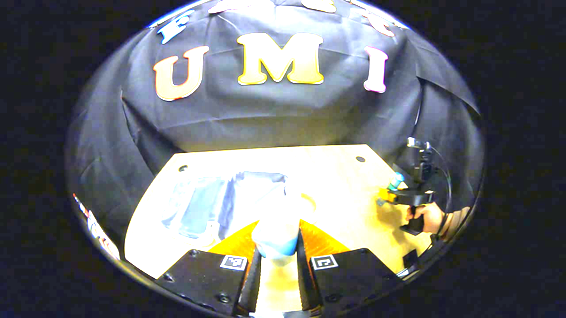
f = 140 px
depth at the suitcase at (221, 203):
0.33 m
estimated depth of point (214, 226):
0.27 m
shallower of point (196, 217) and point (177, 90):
point (196, 217)
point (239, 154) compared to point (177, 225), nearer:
point (177, 225)
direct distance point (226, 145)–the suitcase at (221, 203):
0.40 m
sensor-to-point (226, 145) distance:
0.65 m
